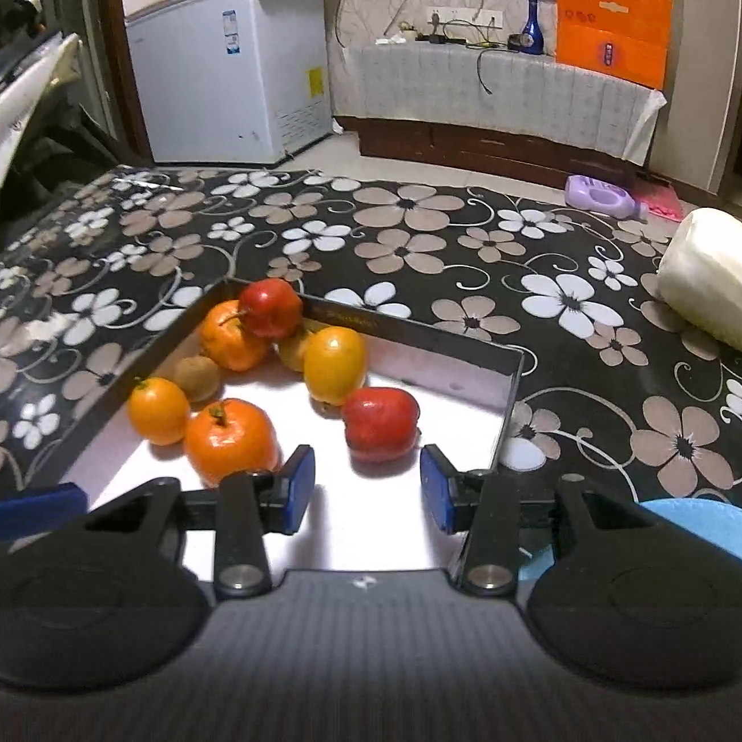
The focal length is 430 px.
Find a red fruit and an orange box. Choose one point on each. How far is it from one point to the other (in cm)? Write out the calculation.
Red fruit: at (380, 415), depth ≈ 17.6 cm
Orange box: at (612, 37), depth ≈ 95.8 cm
Gap across the image ≈ 137.3 cm
Depth gap = 95.8 - 17.6 = 78.2 cm
Distance = √(gap across the image² + depth gap²) = √(137.3² + 78.2²) = 158.0 cm
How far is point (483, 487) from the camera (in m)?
0.088
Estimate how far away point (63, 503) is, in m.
0.129
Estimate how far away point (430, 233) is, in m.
0.344
